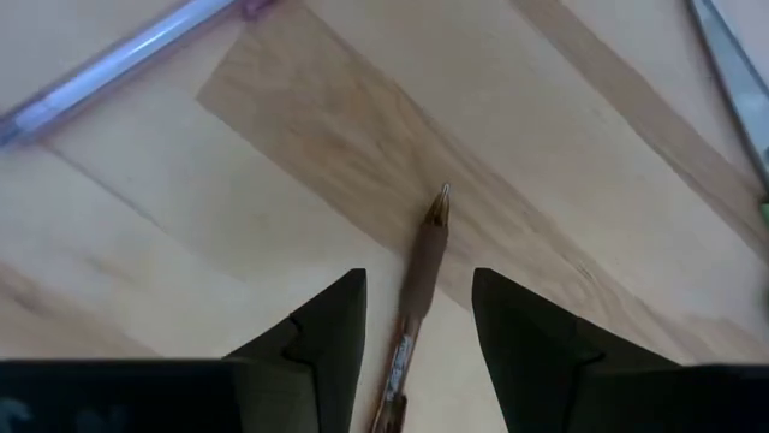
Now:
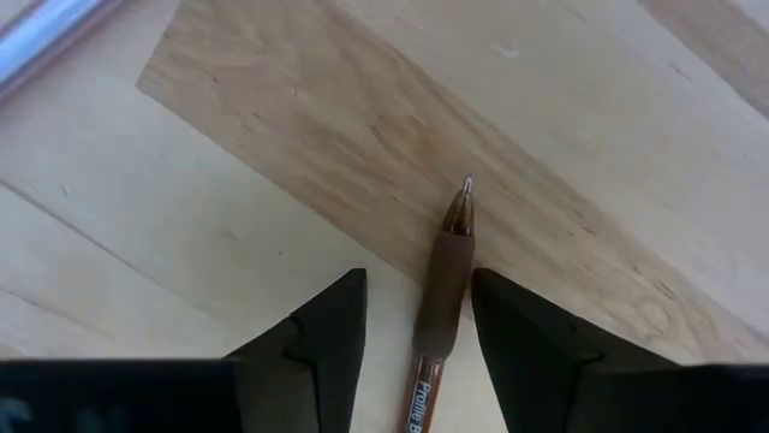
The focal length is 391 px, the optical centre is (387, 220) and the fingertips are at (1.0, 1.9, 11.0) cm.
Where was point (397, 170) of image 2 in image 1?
[392, 175]
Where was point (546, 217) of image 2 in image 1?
[501, 214]
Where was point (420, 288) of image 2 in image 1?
[405, 263]
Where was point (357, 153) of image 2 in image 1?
[363, 160]
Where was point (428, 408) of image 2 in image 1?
[408, 355]
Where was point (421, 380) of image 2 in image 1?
[403, 335]
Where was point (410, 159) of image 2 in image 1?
[403, 167]
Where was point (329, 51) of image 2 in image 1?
[349, 83]
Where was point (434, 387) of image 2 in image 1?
[413, 338]
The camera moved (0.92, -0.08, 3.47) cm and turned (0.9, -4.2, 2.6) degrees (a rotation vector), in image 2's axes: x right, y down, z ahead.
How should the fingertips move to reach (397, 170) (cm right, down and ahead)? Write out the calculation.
In image 1: (392, 175)
Lens distortion: small
Without the rotation = (392, 175) rotated by (-0.9, 4.2, -2.6) degrees = (419, 180)
Shift in x = 419 - 397 = 22 px
Pixels from centre = 419 - 387 = 32 px
Depth = (focal length × move right - pixels from centre × move ahead) / shift = (391 × 0.92 - 32 × 3.47) / 22 = (359.72 - 111.04) / 22 = 248.68 / 22 = 11.3 cm
Right of the camera = (x - centre x) × depth / focal length = (397 - 387) × 11.3 / 391 = 0.3 cm
Down from the camera = (y - centre y) × depth / focal length = (170 - 220) × 11.3 / 391 = -1.4 cm
Offset = (right, down, depth) - fingertips = (0.3, -1.4, 11.3) - (1.0, 1.9, 11.0) = (-0.7, -3.3, 0.3) cm
Would closing now pinch that exact spot? no
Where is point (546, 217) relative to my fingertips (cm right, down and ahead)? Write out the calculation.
In image 1: (501, 214)
Lens distortion: small
Without the rotation = (501, 214) rotated by (-0.9, 4.2, -2.6) degrees = (533, 214)
Shift in x = 533 - 546 = -13 px
Pixels from centre = 533 - 387 = 146 px
Depth = (focal length × move right - pixels from centre × move ahead) / shift = (391 × 0.92 - 146 × 3.47) / (-13) = (359.72 - 506.62) / (-13) = -146.9 / (-13) = 11.3 cm
Right of the camera = (x - centre x) × depth / focal length = (546 - 387) × 11.3 / 391 = 4.6 cm
Down from the camera = (y - centre y) × depth / focal length = (217 - 220) × 11.3 / 391 = -0.1 cm
Offset = (right, down, depth) - fingertips = (4.6, -0.1, 11.3) - (1.0, 1.9, 11.0) = (3.6, -2.0, 0.3) cm
Would closing now pinch that exact spot? maybe
